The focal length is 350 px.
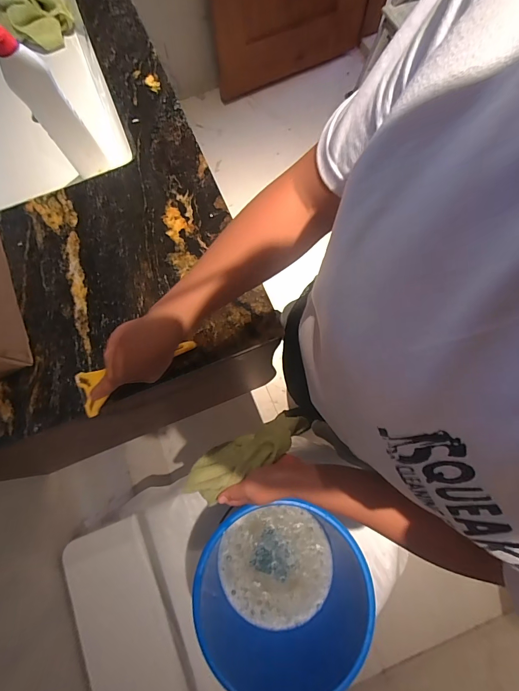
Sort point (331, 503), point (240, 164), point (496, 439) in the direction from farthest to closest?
1. point (240, 164)
2. point (331, 503)
3. point (496, 439)

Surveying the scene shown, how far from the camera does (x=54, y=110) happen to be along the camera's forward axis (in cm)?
57.3

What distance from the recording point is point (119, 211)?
536mm

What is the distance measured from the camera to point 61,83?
2.782 ft

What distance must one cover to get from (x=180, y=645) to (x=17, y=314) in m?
0.675

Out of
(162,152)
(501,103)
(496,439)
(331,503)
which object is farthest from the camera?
(162,152)

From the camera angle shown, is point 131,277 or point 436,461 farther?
point 131,277

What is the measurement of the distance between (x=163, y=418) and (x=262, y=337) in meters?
0.438

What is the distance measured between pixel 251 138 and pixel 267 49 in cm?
33.9

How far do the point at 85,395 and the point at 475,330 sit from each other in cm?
44.8

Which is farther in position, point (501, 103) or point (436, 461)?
point (436, 461)

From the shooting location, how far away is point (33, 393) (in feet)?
1.530

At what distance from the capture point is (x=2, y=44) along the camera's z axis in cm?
47.6

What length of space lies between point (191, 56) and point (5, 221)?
1362 millimetres

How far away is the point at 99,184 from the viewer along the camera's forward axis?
0.544 m

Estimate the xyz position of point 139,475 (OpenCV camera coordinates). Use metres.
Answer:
(-0.421, 0.449, 1.220)

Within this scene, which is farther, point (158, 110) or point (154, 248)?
point (158, 110)

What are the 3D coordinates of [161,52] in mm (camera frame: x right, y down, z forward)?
(-408, -1211, 1396)

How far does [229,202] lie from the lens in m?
1.464

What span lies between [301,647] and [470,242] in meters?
0.684

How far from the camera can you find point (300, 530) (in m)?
0.690

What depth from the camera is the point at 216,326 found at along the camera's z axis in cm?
49.3

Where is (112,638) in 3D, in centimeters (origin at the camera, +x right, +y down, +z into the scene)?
(-29.9, 58.9, 71.9)
